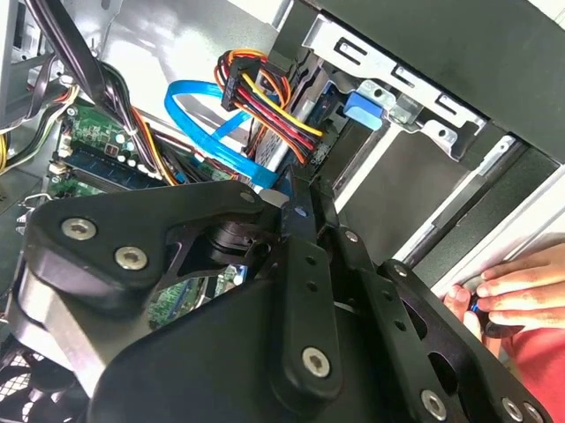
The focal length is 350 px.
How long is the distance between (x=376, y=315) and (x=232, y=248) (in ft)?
0.168

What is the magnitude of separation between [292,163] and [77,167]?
0.669 ft

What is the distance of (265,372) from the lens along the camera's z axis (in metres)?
0.067

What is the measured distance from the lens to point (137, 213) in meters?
0.084

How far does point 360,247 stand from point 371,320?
0.136 feet

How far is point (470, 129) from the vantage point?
147 mm

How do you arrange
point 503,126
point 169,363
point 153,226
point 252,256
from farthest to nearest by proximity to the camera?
point 503,126
point 252,256
point 153,226
point 169,363

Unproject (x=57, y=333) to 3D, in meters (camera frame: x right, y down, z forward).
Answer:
(-0.045, 0.025, 0.070)

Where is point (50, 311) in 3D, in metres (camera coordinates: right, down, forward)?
(-0.047, 0.021, 0.070)

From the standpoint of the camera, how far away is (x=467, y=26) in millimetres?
119

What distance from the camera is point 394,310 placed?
9.1 centimetres

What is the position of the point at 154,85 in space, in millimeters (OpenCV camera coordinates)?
(-108, -106, 297)

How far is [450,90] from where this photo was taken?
131 mm

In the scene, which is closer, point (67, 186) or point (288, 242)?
point (288, 242)

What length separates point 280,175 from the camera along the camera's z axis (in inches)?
6.71

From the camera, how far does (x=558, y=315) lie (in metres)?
0.355

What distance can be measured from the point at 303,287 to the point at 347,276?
3.2 centimetres

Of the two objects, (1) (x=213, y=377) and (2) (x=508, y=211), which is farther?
(2) (x=508, y=211)

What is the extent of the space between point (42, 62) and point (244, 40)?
143 millimetres

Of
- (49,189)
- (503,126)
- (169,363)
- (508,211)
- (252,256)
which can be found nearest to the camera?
(169,363)

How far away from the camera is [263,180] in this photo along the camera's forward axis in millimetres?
171

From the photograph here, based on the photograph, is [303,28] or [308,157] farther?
[308,157]

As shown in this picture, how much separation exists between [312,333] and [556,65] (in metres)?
0.135
